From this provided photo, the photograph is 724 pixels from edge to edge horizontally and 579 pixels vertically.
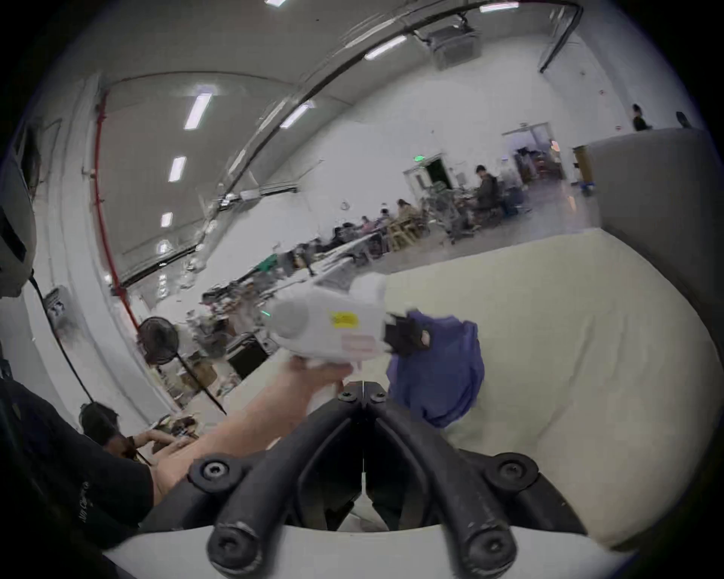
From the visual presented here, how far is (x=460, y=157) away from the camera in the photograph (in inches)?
211.10

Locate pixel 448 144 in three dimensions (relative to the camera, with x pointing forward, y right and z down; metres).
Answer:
(5.347, 2.695, -4.552)

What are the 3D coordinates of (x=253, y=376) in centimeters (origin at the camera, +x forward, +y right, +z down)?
(106.9, -62.3, 49.8)

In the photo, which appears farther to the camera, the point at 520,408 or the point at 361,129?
the point at 361,129

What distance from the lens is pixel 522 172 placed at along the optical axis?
4.646 m

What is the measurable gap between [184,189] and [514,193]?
403.31 inches

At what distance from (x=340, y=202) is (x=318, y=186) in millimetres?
1281

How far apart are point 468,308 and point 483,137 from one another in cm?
689.6

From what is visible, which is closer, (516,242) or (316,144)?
(516,242)

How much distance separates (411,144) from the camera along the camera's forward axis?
5.893 m

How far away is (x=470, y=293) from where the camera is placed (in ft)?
2.967

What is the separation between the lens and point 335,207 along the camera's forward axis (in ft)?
27.665

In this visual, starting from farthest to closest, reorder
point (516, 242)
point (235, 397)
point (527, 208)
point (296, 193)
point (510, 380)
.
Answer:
point (296, 193)
point (527, 208)
point (516, 242)
point (235, 397)
point (510, 380)

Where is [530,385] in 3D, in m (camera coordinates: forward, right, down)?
(0.369, 0.397, 0.226)

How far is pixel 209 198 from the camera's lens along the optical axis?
618.4 centimetres

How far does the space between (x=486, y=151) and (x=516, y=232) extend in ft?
13.369

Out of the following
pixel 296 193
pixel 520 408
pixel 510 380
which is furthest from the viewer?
pixel 296 193

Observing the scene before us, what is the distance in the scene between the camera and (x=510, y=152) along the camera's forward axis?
4499 mm

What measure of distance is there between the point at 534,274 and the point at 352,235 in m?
4.616

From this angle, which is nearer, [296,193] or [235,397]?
[235,397]

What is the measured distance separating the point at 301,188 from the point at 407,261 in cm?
725.1

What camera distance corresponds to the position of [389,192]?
7.086 m

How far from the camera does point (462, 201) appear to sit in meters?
3.719
